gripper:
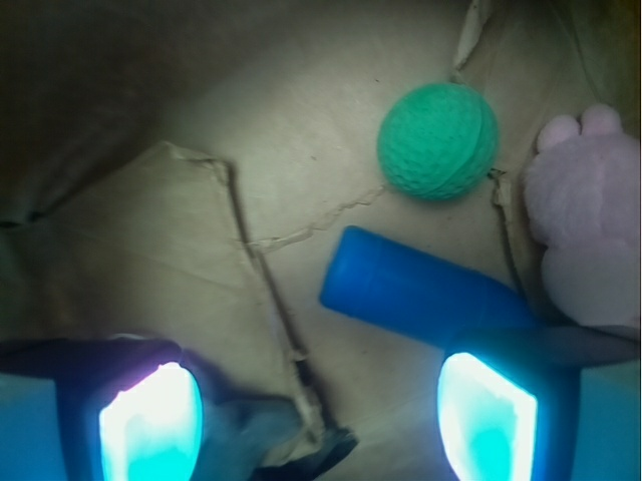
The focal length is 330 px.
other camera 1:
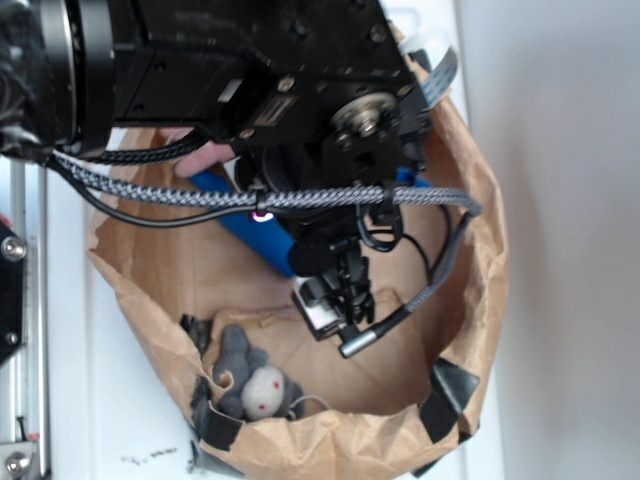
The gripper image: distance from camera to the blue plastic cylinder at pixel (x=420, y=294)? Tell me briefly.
Looks like 9.8 cm.

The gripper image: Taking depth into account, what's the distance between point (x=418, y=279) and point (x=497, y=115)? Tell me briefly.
Estimated: 6.1 cm.

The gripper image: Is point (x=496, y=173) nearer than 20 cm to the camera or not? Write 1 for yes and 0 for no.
1

